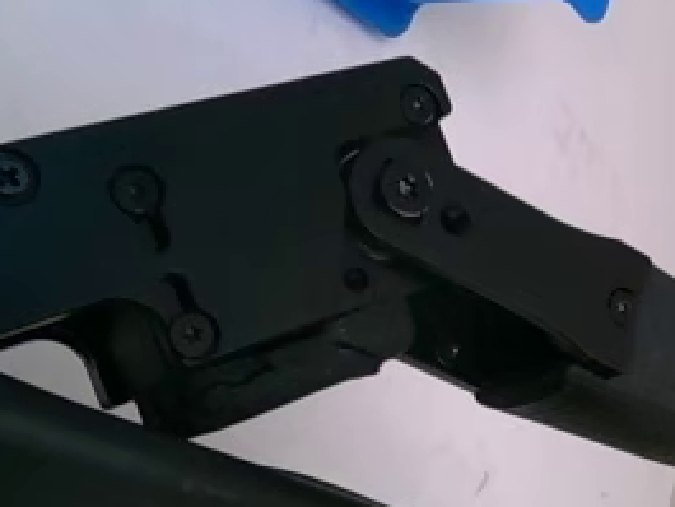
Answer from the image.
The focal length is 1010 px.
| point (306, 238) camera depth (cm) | 8.2 |
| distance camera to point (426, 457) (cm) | 33.7 |
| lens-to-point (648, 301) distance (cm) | 9.5 |
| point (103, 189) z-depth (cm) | 7.7 |
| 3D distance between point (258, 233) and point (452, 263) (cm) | 1.7 |
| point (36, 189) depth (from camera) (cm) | 7.6 |
